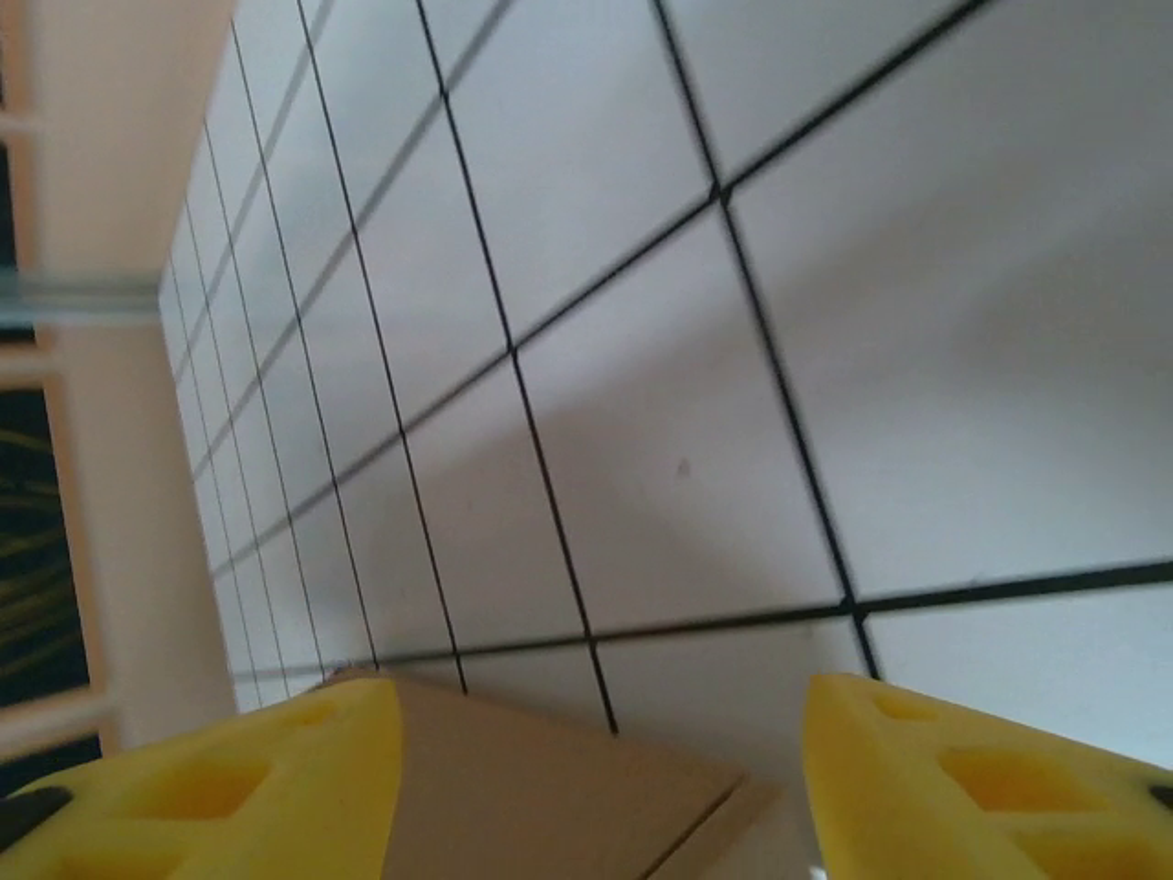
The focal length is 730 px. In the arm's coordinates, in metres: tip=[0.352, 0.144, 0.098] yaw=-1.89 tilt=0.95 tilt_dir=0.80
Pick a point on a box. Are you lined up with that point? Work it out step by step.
Box: at (534, 798)
Going straight down, the gripper lands at: (927, 587)
Gap right in the image ≈ -0.093 m
Gap up in the image ≈ -0.074 m
Image right, in the arm's axes = (cos(yaw), sin(yaw)) = (cos(-1.89), sin(-1.89)) = (-0.314, -0.949)
Image up, in the arm's axes = (-sin(yaw), cos(yaw)) = (0.949, -0.314)
Move = gap right * image right + gap up * image up = -0.093 * (-0.314, -0.949) + (-0.074) * (0.949, -0.314) = (-0.041, 0.111) m
Goal = tip + move = (0.352, 0.144) + (-0.041, 0.111) = (0.311, 0.255) m
Distance to move = sqrt((-0.041)^2 + 0.111^2) = 0.118 m
Lined up (within 0.02 m)? 0.118 >= 0.02, so no
